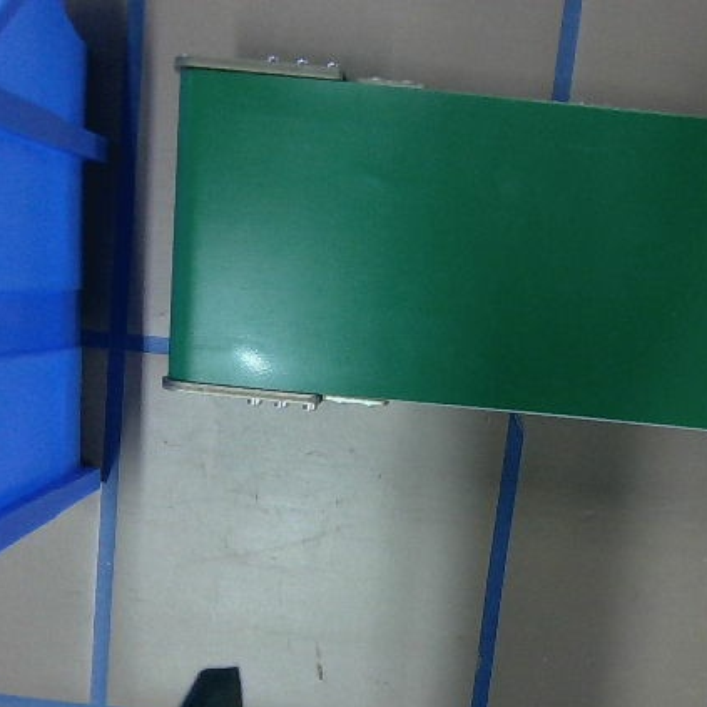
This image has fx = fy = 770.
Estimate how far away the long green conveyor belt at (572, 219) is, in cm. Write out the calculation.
Physical size ≈ 14.8 cm
Endpoints: (555, 413), (582, 107)
Apparent size = √((582 - 555)² + (413 - 107)²) = 307 px
Depth = focal length × physical size / apparent size = 770 × 14.8 / 307 = 37.1 cm
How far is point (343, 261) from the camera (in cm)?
38.2
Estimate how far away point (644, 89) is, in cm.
43.3
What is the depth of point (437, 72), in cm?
43.2
